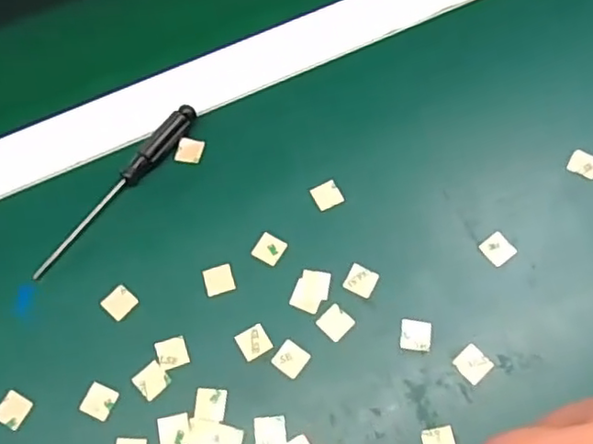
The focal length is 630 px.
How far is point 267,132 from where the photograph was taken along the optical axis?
0.385 meters

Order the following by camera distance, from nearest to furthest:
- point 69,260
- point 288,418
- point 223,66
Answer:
point 288,418 → point 69,260 → point 223,66

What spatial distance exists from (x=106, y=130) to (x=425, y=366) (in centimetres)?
23.8

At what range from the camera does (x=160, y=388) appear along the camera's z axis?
0.327 meters

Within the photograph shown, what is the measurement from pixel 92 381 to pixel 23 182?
13.4 centimetres

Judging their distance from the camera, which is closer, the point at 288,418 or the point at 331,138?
the point at 288,418

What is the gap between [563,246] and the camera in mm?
350

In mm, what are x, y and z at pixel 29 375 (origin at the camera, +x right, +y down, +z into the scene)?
(-142, 82, 334)

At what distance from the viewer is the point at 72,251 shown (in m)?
0.362

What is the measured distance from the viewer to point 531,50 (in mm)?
417

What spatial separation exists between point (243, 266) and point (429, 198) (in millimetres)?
115

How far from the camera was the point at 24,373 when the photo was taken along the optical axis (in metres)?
0.334

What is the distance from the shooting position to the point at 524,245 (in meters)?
0.351

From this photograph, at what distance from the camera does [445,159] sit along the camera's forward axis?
380mm

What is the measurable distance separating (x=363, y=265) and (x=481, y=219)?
7.3 cm

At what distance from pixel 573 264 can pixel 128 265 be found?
0.816ft

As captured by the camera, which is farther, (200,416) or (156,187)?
(156,187)

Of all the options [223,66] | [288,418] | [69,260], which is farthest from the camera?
[223,66]

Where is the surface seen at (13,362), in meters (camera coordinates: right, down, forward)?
(-0.152, 0.076, 0.337)

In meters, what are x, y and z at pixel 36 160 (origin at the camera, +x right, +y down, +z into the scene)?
(-0.161, -0.038, 0.388)

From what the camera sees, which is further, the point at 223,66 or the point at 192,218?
the point at 223,66

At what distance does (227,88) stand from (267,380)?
18.3 cm

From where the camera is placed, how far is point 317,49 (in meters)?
0.400
